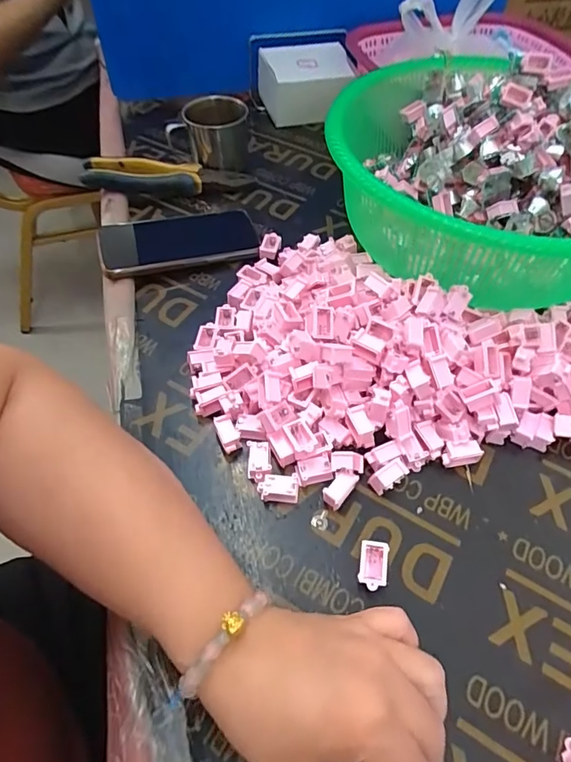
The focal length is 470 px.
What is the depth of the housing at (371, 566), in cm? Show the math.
Opposite edges: (375, 541), (371, 592)
Physical size across the view ≈ 3.4 cm
Apparent size = √((375 − 371)² + (592 − 541)²) = 51 px
Depth = focal length × physical size ÷ apparent size = 470 × 3.4 ÷ 51 = 31.3 cm
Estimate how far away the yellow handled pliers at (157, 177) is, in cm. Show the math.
Opposite edges: (84, 167), (254, 185)
Physical size across the view ≈ 20.0 cm
Apparent size = √((254 − 84)² + (185 − 167)²) = 171 px
Depth = focal length × physical size ÷ apparent size = 470 × 20.0 ÷ 171 = 55.0 cm
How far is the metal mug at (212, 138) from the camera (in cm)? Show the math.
Opposite edges: (165, 133), (248, 133)
Physical size across the view ≈ 10.2 cm
Apparent size = 248 − 165 = 83 px
Depth = focal length × physical size ÷ apparent size = 470 × 10.2 ÷ 83 = 57.8 cm
